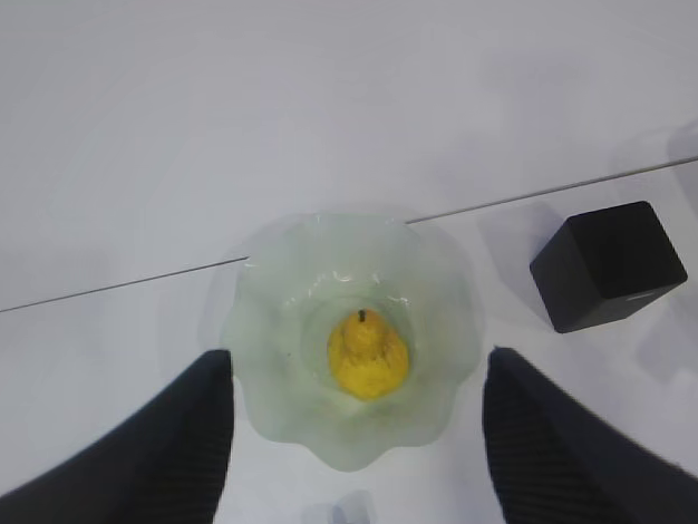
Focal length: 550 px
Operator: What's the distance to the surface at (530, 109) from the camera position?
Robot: 0.621 m.
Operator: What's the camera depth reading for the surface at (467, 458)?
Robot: 0.478 m.
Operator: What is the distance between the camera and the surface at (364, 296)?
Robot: 0.532 m.
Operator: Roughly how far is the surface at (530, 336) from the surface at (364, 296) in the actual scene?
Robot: 0.161 m.
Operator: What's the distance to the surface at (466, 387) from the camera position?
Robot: 0.501 m.
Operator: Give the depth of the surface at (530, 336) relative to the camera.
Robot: 0.521 m.
